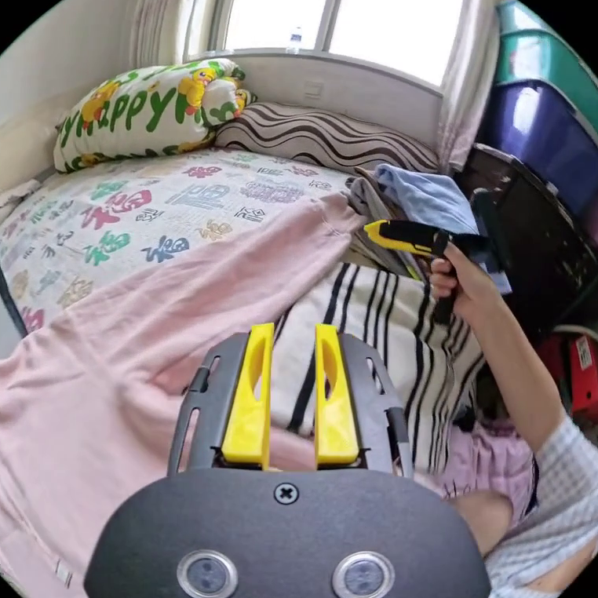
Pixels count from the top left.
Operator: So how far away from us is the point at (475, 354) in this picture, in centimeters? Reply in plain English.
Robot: From where the picture was taken, the point at (475, 354) is about 31.6 centimeters away.
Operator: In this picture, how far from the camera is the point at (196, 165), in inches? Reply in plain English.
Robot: Measured from the camera, the point at (196, 165) is 28.1 inches away.
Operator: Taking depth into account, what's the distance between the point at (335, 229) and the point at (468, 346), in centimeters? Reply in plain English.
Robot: The 3D distance between the point at (335, 229) and the point at (468, 346) comes to 33.9 centimeters.
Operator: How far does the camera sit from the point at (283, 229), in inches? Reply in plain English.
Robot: The range from the camera to the point at (283, 229) is 15.2 inches.
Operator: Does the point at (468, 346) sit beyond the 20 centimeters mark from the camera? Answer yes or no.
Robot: Yes.
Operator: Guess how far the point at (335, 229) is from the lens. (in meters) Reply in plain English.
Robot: Seen from the camera, the point at (335, 229) lies at a depth of 0.442 meters.
